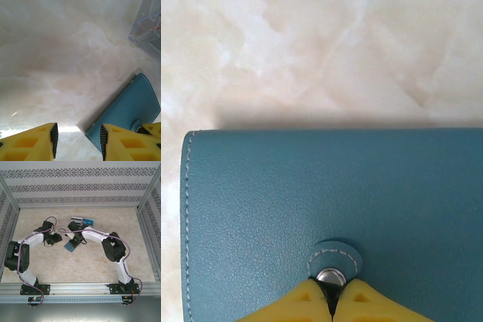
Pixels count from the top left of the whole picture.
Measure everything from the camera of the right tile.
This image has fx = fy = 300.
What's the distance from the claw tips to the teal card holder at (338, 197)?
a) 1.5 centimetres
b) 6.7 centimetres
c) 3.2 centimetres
c
